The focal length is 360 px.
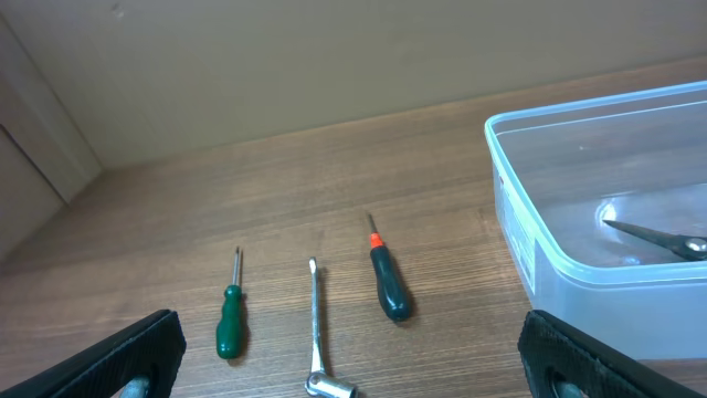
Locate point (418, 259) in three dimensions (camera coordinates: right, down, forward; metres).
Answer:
(0.058, 0.054, 0.327)

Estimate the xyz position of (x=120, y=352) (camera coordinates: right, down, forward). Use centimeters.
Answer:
(-4.7, 3.0, 7.1)

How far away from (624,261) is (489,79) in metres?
0.373

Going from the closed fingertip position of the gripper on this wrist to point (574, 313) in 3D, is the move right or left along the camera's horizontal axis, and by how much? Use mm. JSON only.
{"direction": "right", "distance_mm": 120}

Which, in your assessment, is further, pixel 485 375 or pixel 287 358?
pixel 287 358

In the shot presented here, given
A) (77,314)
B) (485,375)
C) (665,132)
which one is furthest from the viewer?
(77,314)

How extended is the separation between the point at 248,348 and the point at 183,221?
0.782 ft

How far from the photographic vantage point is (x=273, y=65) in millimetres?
551

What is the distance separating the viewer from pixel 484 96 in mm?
578

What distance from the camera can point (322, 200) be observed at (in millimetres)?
434

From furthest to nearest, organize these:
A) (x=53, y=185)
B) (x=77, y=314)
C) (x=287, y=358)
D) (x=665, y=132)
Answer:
(x=53, y=185) > (x=77, y=314) > (x=665, y=132) > (x=287, y=358)

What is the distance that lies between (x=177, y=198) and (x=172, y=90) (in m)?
0.187

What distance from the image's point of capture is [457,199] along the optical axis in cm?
38.4

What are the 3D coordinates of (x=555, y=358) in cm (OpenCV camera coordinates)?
(4.5, 3.5, 8.0)

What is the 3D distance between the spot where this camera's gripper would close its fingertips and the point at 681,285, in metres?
0.161

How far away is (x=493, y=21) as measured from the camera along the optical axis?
0.514 metres

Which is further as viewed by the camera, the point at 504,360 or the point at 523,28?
the point at 523,28

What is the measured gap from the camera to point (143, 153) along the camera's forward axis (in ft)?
2.104

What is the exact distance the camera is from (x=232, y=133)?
0.619 m

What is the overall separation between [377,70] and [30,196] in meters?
0.550

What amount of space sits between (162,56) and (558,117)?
1.783 ft

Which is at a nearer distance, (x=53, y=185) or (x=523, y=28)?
(x=523, y=28)

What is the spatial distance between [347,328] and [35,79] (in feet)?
2.028

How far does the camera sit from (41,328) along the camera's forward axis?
0.355 meters

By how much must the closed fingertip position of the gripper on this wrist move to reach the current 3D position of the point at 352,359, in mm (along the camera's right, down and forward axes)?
(0, 83, 166)

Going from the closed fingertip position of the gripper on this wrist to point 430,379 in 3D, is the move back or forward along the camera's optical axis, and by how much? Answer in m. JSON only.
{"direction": "forward", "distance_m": 0.143}

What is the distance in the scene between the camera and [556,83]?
560 mm
